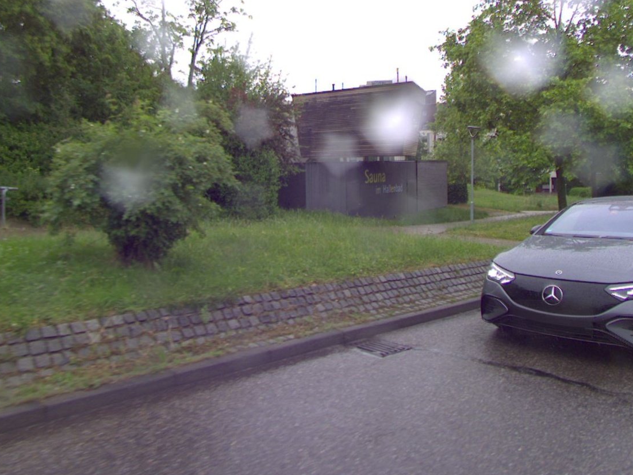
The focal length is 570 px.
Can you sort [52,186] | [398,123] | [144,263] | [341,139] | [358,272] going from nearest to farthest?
[52,186] < [144,263] < [358,272] < [398,123] < [341,139]

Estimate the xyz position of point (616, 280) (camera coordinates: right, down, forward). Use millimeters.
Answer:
(2697, 366, 5398)

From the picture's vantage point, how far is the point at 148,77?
19.5 meters

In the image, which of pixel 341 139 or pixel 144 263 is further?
pixel 341 139

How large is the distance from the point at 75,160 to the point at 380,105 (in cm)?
2551

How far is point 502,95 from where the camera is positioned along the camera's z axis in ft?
94.8

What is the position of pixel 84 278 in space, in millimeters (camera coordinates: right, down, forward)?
(-2250, 382, 5454)

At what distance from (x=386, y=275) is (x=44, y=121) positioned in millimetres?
13205

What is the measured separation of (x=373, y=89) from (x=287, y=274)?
24.8 metres

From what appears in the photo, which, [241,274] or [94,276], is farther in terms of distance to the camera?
[241,274]

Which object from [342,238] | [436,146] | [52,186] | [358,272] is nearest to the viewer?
[52,186]

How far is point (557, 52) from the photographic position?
2802 cm

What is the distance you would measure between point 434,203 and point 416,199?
115 inches

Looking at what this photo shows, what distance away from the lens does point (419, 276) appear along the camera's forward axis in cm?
797

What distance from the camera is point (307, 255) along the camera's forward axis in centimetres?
752

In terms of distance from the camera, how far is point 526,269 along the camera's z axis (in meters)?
5.96

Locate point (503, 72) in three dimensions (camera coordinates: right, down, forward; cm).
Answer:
(921, -785, 2831)

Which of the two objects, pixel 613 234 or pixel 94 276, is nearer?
pixel 94 276

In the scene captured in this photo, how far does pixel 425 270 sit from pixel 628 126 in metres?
19.1

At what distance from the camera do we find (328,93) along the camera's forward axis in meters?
31.5

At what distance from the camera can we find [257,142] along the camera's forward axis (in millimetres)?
19523

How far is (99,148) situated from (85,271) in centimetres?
127

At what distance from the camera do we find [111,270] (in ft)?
18.8
